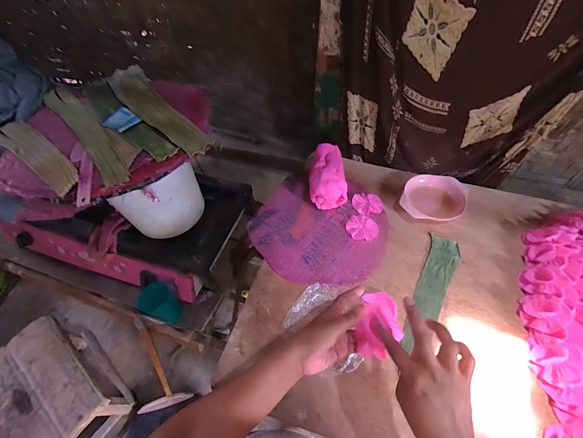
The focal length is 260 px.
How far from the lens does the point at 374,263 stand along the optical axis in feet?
1.895

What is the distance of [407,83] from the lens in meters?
0.594

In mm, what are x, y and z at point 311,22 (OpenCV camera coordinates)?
(55, -519, 688)

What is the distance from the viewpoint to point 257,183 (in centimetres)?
113.2

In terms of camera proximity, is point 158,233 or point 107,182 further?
point 158,233

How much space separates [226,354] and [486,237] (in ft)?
2.098

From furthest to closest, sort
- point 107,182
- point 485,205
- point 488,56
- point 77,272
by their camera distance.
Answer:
point 77,272 > point 485,205 > point 488,56 > point 107,182

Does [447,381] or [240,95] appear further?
[240,95]

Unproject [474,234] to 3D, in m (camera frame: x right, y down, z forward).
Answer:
(0.442, 0.037, 0.628)

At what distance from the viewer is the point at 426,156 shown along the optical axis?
0.719m

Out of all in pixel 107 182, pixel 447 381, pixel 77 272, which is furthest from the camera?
pixel 77 272

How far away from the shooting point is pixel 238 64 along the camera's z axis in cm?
87.8

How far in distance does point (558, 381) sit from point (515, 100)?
54.6 cm

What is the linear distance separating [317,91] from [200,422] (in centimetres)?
75.9

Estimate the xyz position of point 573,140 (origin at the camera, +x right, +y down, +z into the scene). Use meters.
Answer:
(0.783, -0.217, 0.721)

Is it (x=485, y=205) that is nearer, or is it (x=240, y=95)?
(x=485, y=205)

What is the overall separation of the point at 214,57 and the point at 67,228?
0.781 m

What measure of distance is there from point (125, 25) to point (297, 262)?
1005mm

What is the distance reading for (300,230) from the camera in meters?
0.630

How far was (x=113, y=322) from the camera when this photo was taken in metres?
1.411

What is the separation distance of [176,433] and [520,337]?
0.602 metres

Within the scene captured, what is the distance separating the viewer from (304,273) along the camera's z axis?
0.563m

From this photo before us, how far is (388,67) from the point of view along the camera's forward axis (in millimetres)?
578
